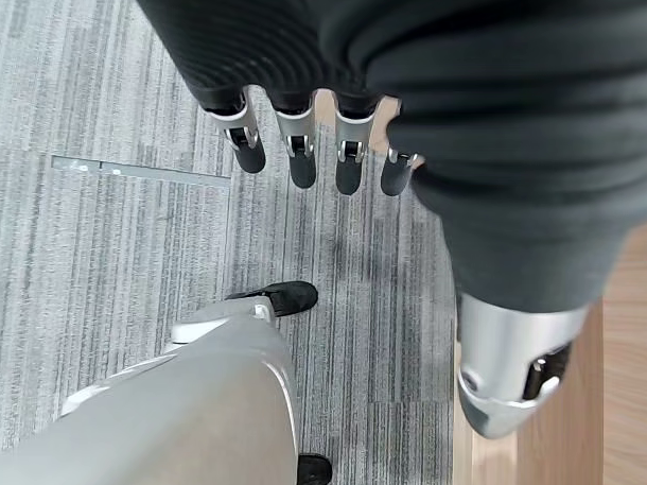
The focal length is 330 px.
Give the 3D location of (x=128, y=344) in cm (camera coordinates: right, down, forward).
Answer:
(-34.5, 18.1, 58.1)

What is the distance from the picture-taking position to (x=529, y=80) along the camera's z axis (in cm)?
4.8

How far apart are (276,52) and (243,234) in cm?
59.5

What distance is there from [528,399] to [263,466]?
117 mm

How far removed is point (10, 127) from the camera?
595 mm

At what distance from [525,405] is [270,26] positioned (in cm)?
10.4

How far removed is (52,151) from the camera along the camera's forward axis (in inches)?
23.79

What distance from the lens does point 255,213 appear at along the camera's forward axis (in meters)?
0.67

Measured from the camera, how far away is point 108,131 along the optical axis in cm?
63.0

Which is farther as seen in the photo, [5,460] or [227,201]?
[227,201]

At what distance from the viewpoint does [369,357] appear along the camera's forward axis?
678 millimetres

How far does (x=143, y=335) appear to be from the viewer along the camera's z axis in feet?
1.93

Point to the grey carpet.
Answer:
[106, 255]

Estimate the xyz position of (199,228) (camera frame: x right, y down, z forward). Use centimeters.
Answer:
(-23.7, -2.6, 63.9)

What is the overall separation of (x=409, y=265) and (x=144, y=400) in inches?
25.81

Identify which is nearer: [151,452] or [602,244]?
[602,244]

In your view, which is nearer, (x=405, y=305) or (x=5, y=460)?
(x=5, y=460)

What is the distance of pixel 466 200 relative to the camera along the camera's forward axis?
6.1 centimetres
